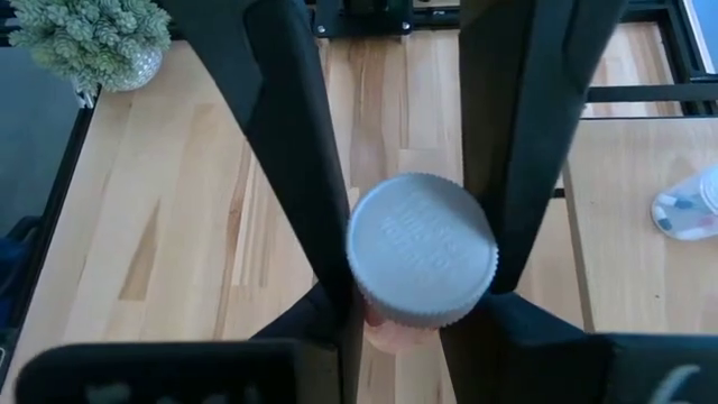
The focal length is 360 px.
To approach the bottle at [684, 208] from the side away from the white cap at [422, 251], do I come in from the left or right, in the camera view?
Right
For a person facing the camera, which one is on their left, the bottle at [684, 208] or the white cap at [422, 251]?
The bottle
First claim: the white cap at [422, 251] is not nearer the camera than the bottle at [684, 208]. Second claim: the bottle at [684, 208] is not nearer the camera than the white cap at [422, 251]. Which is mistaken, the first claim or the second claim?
The first claim
